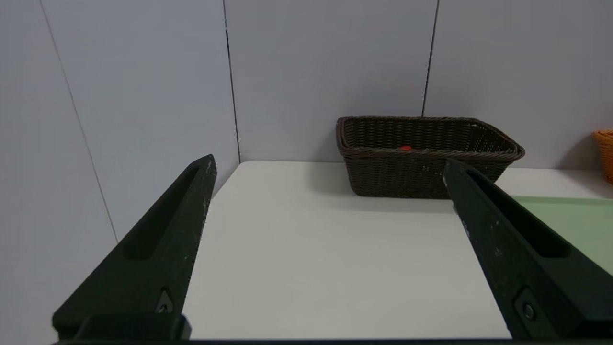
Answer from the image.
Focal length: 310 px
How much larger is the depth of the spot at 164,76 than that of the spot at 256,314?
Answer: 86mm
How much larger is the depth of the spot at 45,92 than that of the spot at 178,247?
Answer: 160mm
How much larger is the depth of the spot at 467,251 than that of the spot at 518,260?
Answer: 326mm
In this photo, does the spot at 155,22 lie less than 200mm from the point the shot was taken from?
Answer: nope
